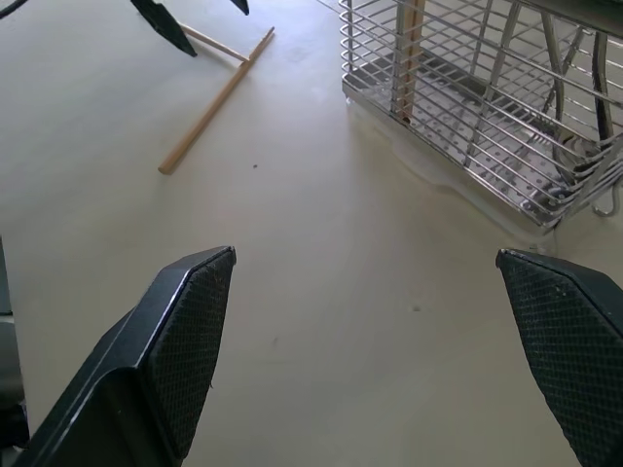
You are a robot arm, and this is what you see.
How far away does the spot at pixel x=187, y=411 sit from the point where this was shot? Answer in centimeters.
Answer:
6.8
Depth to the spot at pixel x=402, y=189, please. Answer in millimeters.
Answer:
273
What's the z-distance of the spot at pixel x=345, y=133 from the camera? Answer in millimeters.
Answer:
315
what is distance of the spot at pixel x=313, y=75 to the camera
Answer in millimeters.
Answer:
369
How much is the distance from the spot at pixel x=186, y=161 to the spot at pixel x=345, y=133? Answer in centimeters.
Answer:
13.2
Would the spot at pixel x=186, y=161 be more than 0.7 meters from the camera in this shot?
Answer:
No.
